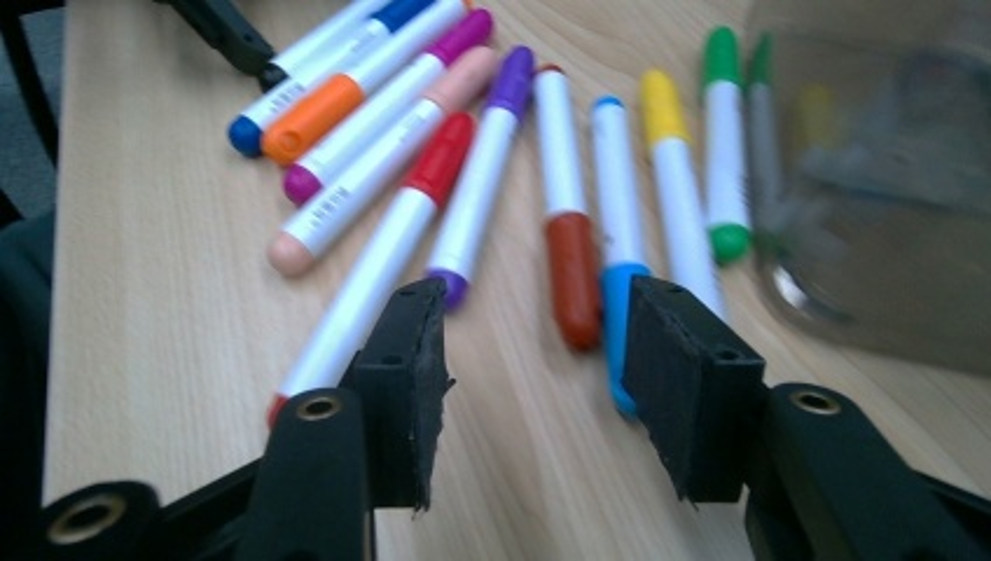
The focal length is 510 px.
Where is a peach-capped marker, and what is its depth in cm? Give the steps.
Pixel: (328, 213)
Endpoints: (370, 146), (397, 172)
Span in the image = sqrt((397 - 370)^2 + (172 - 146)^2) = 37 px
True span ≈ 1.4 cm
Depth = focal length * true span / span in the image = 510 * 1.4 / 37 = 19.3 cm
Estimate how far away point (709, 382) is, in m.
0.071
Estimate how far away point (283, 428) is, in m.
0.064
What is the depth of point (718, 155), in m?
0.193
